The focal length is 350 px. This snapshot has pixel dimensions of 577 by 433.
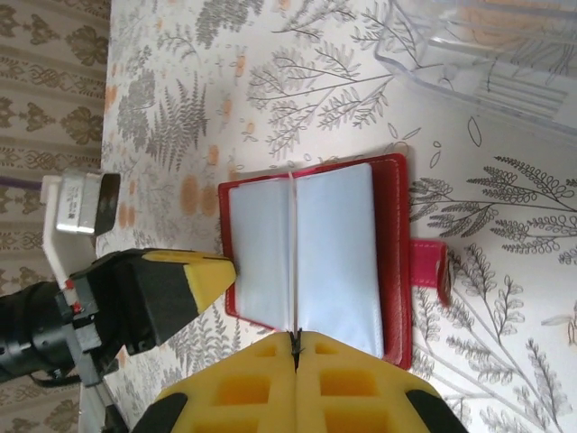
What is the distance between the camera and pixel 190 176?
1.123 ft

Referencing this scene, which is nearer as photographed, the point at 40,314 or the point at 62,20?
the point at 40,314

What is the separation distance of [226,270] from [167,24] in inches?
12.18

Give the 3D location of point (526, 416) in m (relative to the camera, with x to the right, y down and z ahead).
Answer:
(0.088, 0.074, 0.130)

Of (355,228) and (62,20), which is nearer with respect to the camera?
(355,228)

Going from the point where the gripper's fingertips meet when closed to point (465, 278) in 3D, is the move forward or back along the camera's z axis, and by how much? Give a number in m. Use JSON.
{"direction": "forward", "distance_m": 0.054}

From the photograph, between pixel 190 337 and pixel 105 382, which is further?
pixel 105 382

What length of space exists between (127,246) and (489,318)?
0.46 meters

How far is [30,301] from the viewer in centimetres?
22.9

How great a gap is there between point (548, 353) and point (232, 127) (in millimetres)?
247

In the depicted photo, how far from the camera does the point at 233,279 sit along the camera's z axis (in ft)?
0.85

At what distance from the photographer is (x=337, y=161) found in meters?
0.20

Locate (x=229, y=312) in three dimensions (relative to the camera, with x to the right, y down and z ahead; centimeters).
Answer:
(-4.9, 7.6, 27.7)

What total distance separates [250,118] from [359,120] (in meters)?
0.11

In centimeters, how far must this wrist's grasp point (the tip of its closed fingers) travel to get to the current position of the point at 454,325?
9.0

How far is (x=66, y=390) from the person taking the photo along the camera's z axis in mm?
677

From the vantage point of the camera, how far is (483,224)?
0.14 meters

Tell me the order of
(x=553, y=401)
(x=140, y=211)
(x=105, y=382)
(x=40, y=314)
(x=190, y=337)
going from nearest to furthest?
(x=553, y=401) → (x=40, y=314) → (x=190, y=337) → (x=140, y=211) → (x=105, y=382)

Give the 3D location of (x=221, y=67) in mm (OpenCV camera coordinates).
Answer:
(-60, -129, 303)

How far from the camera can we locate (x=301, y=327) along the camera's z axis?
0.21 metres

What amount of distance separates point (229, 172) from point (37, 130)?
502mm

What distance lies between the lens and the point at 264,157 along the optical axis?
0.25m

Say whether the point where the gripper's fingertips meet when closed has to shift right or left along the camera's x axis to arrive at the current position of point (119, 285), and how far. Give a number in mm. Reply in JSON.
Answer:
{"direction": "left", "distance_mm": 114}

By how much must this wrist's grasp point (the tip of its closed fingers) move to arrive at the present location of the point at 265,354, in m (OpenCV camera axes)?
(-0.007, -0.004, -0.014)

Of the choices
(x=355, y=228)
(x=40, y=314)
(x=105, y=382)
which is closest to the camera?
(x=355, y=228)

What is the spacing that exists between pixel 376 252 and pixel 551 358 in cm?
7.7

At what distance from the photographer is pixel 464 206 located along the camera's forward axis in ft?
0.49
